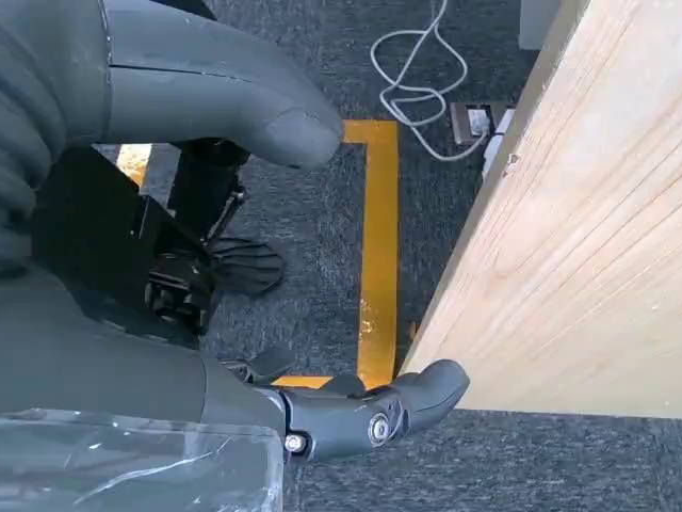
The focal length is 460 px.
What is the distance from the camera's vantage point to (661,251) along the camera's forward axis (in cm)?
24.4

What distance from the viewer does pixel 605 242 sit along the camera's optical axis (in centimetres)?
24.0

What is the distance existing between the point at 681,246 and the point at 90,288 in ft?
1.081

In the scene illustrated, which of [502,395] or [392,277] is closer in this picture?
[502,395]

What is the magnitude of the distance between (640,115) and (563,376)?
41.0cm

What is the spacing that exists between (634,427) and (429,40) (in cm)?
93.2

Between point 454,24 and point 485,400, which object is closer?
point 485,400

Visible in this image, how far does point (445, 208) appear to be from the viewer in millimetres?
897

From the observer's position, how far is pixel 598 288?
29.1cm

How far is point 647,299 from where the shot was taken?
0.303m

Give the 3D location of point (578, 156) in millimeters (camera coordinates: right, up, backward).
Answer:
(94, 40, -181)

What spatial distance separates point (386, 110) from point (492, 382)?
673 millimetres

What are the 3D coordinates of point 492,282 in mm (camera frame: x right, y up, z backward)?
(96, -17, -291)

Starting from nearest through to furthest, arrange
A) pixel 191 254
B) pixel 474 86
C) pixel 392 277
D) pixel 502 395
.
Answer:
pixel 191 254 < pixel 502 395 < pixel 392 277 < pixel 474 86

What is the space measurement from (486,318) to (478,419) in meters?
0.426

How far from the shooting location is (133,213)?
313 mm

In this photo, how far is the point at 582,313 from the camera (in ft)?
1.095

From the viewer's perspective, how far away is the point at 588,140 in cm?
17.3

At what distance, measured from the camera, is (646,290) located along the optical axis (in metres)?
0.292

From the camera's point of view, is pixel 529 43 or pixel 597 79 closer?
pixel 597 79

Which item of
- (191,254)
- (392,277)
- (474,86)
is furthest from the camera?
(474,86)

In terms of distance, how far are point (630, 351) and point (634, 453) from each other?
0.395m

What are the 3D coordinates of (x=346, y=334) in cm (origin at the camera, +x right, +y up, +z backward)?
(1.0, -13.2, -77.6)
